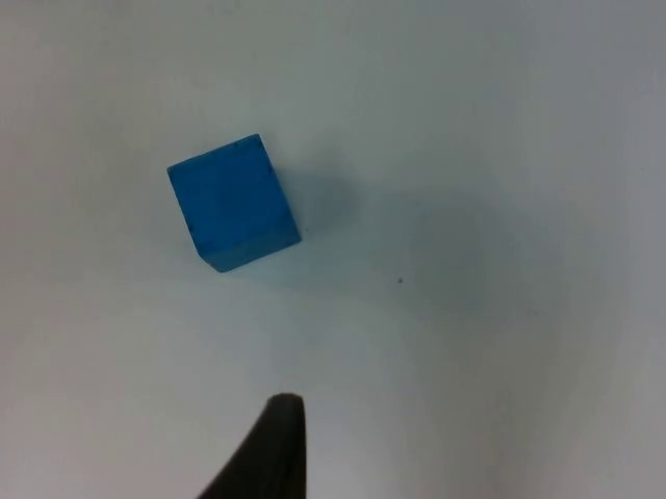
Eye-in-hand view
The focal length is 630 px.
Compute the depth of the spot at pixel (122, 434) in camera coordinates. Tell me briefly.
It's about 341 mm away.
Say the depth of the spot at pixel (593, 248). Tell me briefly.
349 mm, roughly.
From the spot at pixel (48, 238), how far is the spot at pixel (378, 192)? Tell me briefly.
My estimate is 190 mm.
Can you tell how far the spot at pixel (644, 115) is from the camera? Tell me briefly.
Close to 364 mm.
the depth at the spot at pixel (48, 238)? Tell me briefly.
I'd estimate 365 mm.
